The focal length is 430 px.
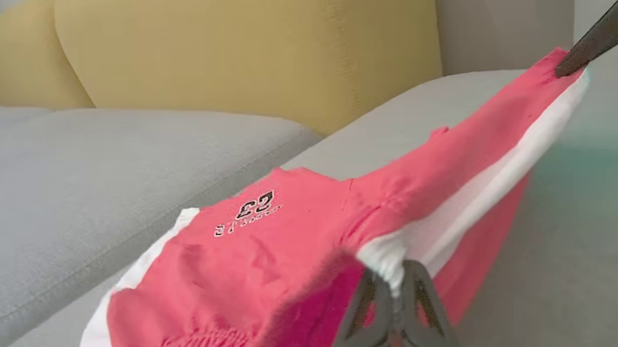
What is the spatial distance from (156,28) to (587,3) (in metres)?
0.939

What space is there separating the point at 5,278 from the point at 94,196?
0.147 metres

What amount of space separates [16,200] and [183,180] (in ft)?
0.845

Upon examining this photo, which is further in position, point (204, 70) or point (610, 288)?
point (204, 70)

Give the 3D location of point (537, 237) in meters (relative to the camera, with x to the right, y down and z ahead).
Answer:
(0.144, 0.039, 0.247)

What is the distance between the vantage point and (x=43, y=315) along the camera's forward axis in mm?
482

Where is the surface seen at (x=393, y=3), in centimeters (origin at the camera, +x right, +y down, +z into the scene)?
(14.4, -28.2, 74.7)

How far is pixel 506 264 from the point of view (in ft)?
0.762

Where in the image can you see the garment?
[254, 295]

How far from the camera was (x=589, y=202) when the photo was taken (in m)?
0.266

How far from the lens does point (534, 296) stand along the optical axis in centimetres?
20.8

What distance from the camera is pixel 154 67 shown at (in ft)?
3.687

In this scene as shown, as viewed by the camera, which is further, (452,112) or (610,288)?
(452,112)

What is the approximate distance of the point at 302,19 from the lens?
72.5cm

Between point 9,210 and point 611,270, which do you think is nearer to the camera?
point 611,270

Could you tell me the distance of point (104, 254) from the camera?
20.91 inches

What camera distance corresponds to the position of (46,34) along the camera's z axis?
1502mm

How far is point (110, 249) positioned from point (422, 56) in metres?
0.611
